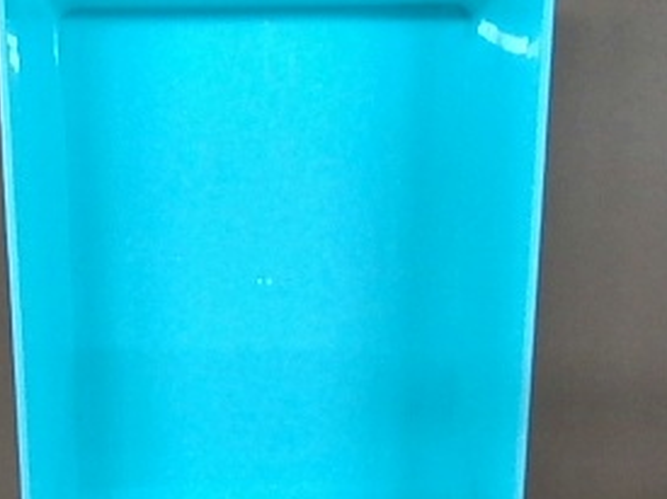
How far would I have to move to get from the point at (x=156, y=391) to the point at (x=83, y=371) in a straight line?
Options: 0.103 m | 0.039 m | 0.167 m | 0.063 m
0.039 m
How far would I have to move to get from the point at (x=653, y=122) to the point at (x=318, y=23) in a straight line?
Options: 0.170 m | 1.432 m | 0.345 m | 0.703 m
0.170 m
How far would I have to move to get from the point at (x=432, y=248) to the point at (x=120, y=197) in a straight line?
Options: 0.060 m | 0.160 m | 0.261 m | 0.098 m
0.160 m
I'm checking: the point at (x=318, y=23) further than 1 m from the camera?
Options: No | Yes
No
Tell me the distance from the viewpoint to the point at (x=120, y=197).
Options: 3.329 m | 0.897 m | 1.728 m | 0.466 m
0.466 m
Distance of the point at (x=653, y=122) from the lens?
Options: 0.301 m | 0.186 m | 0.489 m | 0.114 m
0.489 m
